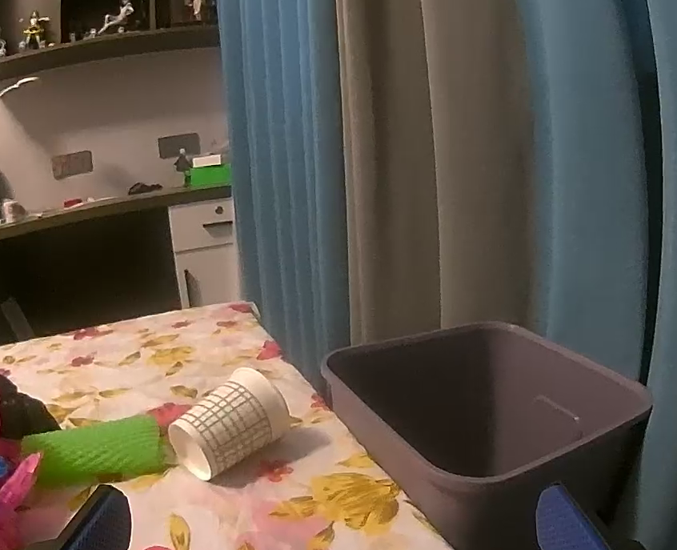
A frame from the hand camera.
Determine whether pixel 226,345 is positioned at a distance of less than 90 centimeters from the camera.
a. No
b. Yes
=> b
So how far away from us is pixel 558,262 in this picture?
a. 79.9 centimeters
b. 45.9 centimeters
=> b
Seen from the camera, which is farther off, pixel 358,194 or pixel 63,202?
a. pixel 358,194
b. pixel 63,202
=> b
Pixel 604,361 is how far from the camera?
a. 40.9 centimeters
b. 22.7 centimeters
c. 12.6 centimeters
=> a
